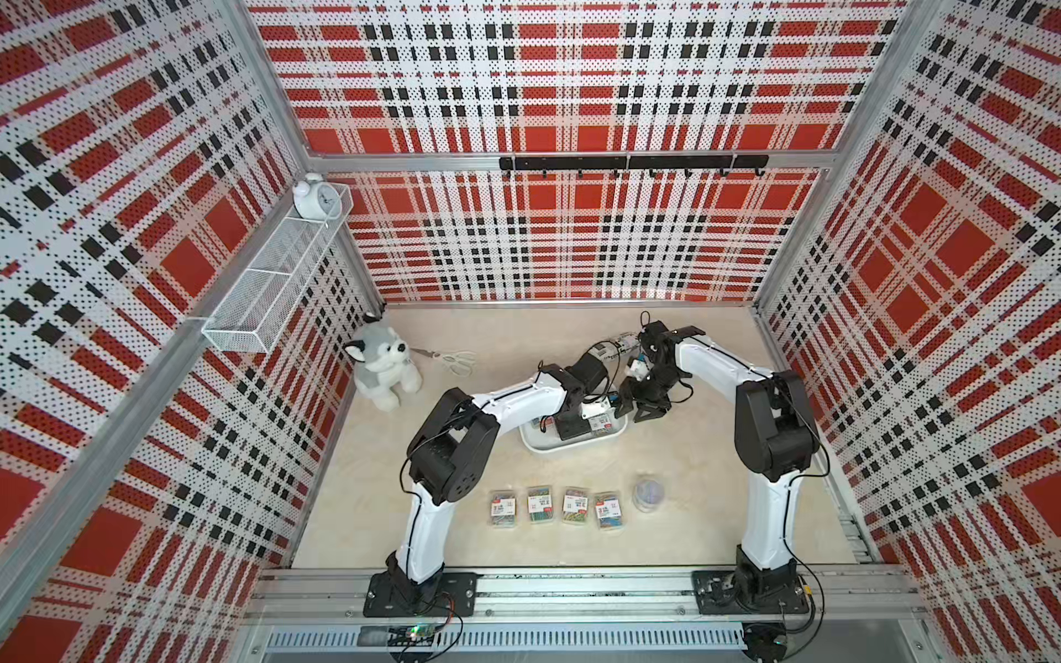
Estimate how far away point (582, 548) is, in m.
0.805
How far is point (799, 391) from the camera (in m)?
0.558
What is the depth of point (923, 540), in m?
0.739
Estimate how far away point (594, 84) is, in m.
0.812
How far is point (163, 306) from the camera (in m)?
0.591
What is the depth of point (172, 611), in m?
0.598
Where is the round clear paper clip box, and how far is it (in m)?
(649, 491), 0.846 m
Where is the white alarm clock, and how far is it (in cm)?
(314, 198), 81.0 cm
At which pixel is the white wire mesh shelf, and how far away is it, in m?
(252, 315), 0.698 m
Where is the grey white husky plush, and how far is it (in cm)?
(385, 372), 93.6 cm
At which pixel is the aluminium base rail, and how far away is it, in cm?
(597, 592), 76.1 cm
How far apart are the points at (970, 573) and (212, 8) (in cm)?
156.4
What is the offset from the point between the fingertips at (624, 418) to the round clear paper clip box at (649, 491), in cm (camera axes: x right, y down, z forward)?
3.5, 13.5, -9.2
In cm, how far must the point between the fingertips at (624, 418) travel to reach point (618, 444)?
6.5
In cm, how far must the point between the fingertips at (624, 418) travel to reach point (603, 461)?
10.9
